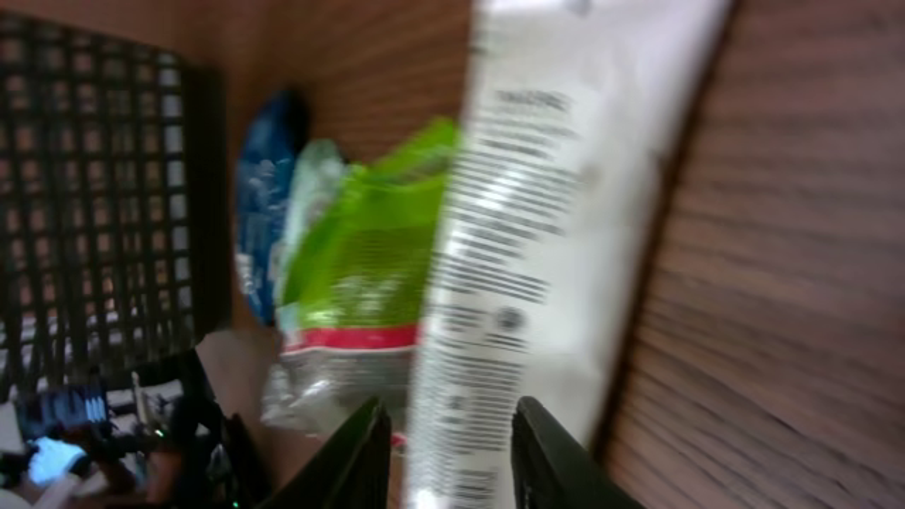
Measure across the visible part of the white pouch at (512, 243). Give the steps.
Actual span ≈ 5.9 cm
Edge pixels: (439, 231), (638, 266)
Span in the image = sqrt((638 - 439)^2 + (266 - 231)^2) = 202 px
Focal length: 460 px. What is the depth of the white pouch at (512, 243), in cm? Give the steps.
Depth = focal length * actual span / span in the image = 460 * 5.9 / 202 = 13.4 cm
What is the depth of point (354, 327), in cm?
17.4
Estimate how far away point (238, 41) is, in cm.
44.5
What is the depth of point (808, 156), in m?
0.104
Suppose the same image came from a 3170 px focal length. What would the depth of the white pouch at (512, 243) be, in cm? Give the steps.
Depth = focal length * actual span / span in the image = 3170 * 5.9 / 202 = 92.6 cm
